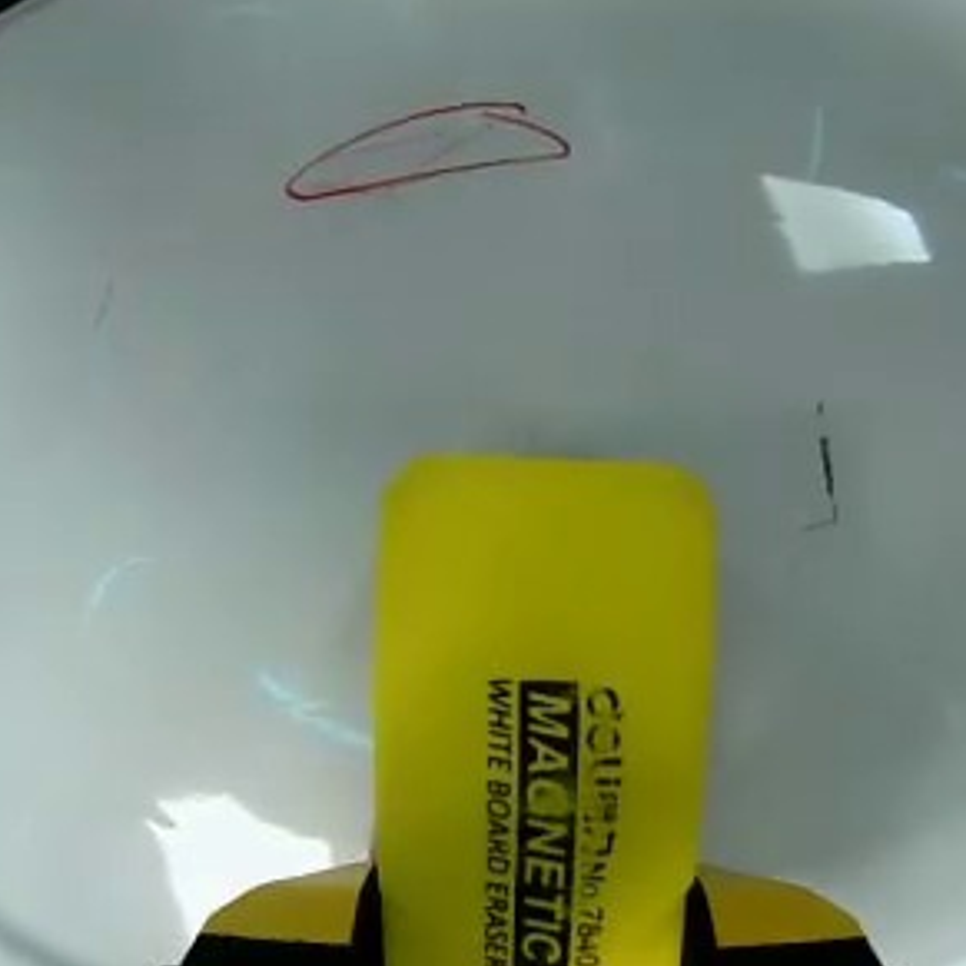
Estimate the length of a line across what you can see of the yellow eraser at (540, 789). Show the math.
Actual span ~ 4.4 cm
Edge pixels: (375, 784), (700, 794)
Span in the image = sqrt((700 - 375)**2 + (794 - 784)**2) = 325 px
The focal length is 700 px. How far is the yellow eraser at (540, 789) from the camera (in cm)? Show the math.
Distance from the camera = focal length * actual span / span in the image = 700 * 4.4 / 325 = 9.5 cm
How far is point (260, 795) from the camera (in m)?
0.123
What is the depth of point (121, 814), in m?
0.122
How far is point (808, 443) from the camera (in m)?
0.128
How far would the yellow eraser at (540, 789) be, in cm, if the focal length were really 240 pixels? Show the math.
Distance from the camera = focal length * actual span / span in the image = 240 * 4.4 / 325 = 3.2 cm
